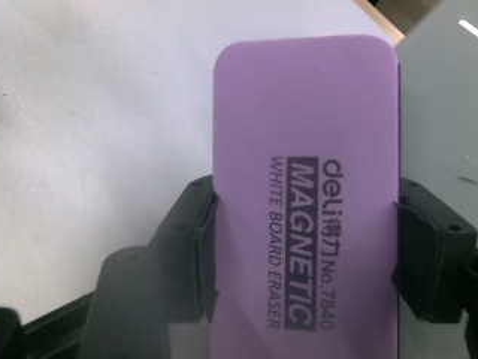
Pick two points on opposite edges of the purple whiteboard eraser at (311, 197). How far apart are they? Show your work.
Physical size: about 4.2 cm
Endpoints: (218, 196), (396, 198)
Apparent size = sqrt((396 - 218)^2 + (198 - 196)^2) = 178 px
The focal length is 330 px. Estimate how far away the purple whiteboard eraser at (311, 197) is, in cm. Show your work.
Depth = focal length * physical size / apparent size = 330 * 4.2 / 178 = 7.8 cm
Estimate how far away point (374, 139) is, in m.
0.076
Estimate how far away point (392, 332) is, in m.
0.074
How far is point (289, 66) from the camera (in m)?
0.078
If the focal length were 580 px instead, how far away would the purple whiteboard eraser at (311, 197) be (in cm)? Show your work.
Depth = focal length * physical size / apparent size = 580 * 4.2 / 178 = 13.7 cm
